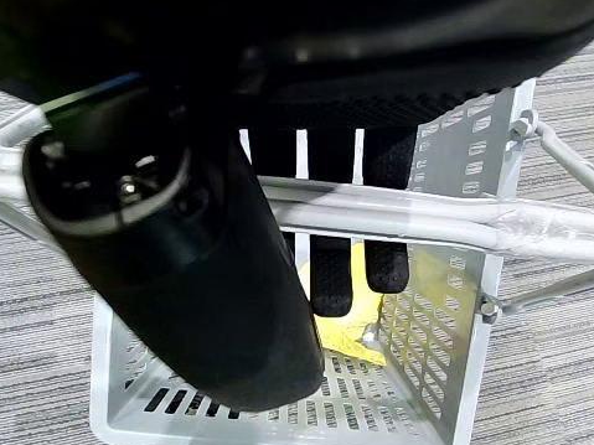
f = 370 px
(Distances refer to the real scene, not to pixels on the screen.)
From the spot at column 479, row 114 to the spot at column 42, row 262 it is 65.0 cm.
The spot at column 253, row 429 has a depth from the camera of 25.5 cm.
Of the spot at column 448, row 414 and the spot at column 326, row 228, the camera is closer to the spot at column 326, row 228.
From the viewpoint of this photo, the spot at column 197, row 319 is 7.5 cm away.
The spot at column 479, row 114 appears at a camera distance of 28.5 cm.
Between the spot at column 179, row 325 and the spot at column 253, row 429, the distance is 21.9 cm.
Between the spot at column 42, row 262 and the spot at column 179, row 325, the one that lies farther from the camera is the spot at column 42, row 262.
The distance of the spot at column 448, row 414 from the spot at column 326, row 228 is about 25.0 cm.
